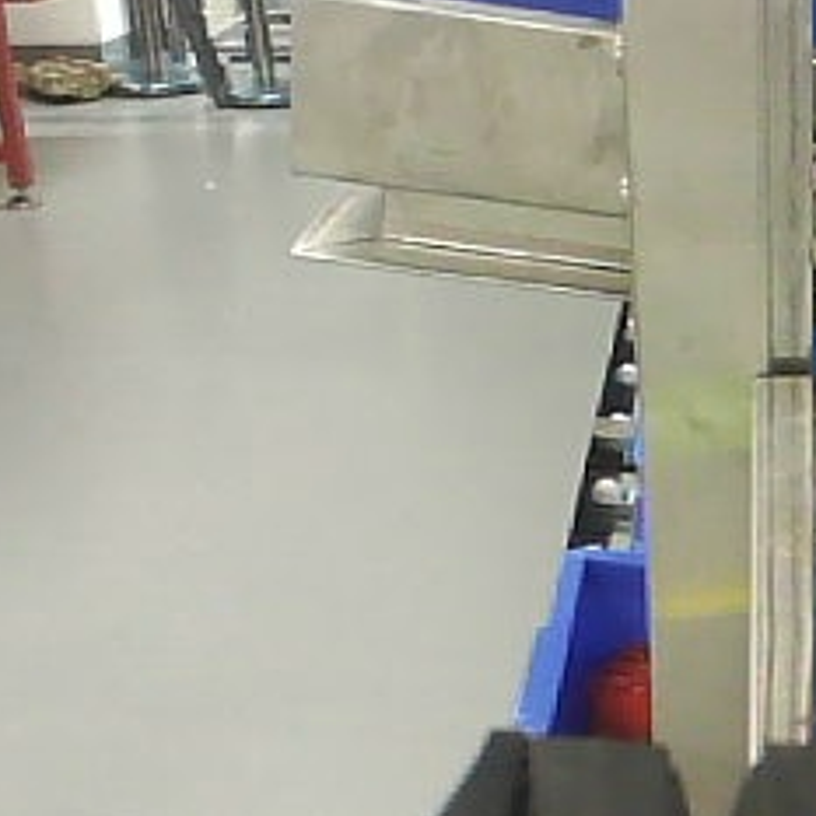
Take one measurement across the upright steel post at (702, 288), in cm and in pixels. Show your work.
Real span ~ 6.3 cm
Opposite edges: (632, 288), (810, 288)
Span in pixels = 810 - 632 = 178 px
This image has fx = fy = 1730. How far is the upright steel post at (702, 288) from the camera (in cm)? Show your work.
Distance from the camera = focal length * real span / span in pixels = 1730 * 6.3 / 178 = 61.2 cm
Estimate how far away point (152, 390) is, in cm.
249.2
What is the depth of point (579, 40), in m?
0.620
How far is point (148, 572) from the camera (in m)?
1.955
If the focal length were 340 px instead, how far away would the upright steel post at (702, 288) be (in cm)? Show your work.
Distance from the camera = focal length * real span / span in pixels = 340 * 6.3 / 178 = 12.0 cm
